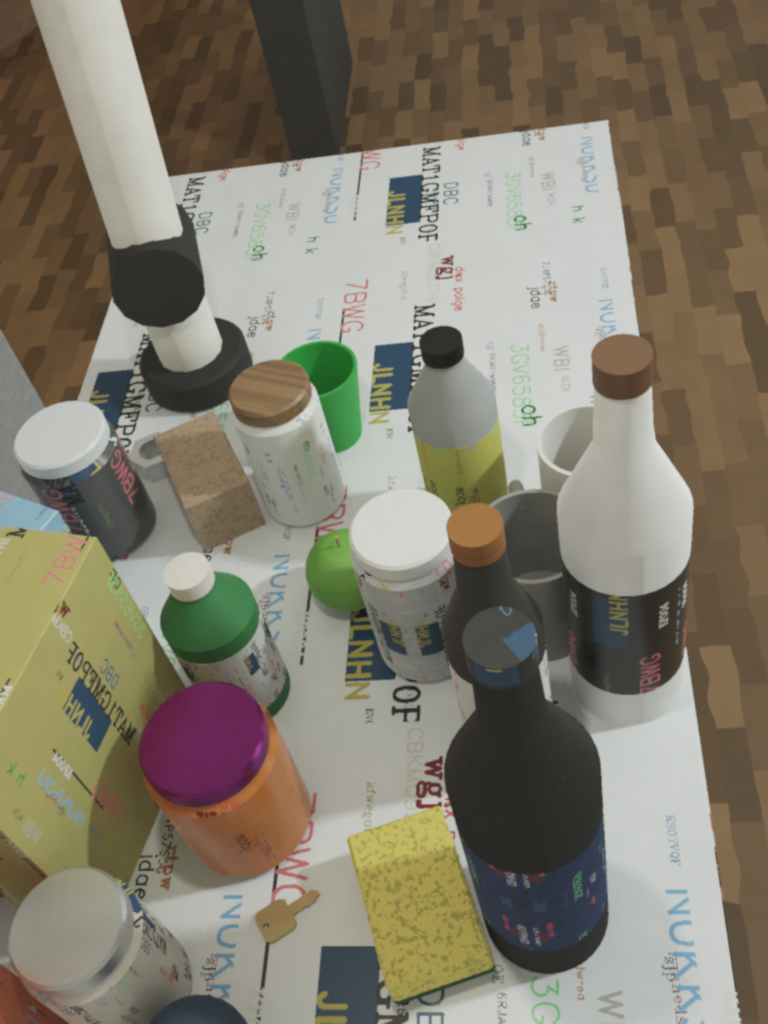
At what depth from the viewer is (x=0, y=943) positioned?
71.3cm

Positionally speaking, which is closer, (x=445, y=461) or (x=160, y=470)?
(x=445, y=461)

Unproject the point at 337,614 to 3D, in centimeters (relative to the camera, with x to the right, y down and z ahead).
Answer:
(-3.6, 7.9, 83.8)

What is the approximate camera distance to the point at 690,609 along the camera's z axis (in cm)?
151.9

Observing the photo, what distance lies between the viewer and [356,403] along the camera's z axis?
0.923 m

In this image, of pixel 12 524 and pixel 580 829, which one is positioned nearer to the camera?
pixel 580 829

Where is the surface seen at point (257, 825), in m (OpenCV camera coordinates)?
(-0.077, 0.192, 0.666)

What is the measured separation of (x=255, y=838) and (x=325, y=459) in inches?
12.16

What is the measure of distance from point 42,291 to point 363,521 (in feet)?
5.913

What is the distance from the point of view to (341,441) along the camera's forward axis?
0.939 m

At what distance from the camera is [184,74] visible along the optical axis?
2828 millimetres

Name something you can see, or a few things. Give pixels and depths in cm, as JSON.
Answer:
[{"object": "key", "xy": [282, 916], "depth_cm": 68.8}]

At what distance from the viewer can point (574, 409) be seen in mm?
782

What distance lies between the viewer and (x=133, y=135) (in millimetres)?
833

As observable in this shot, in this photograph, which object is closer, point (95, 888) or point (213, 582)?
point (95, 888)

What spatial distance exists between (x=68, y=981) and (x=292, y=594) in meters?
0.352

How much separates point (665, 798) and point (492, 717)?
287mm

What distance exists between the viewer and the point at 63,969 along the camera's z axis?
1.893ft
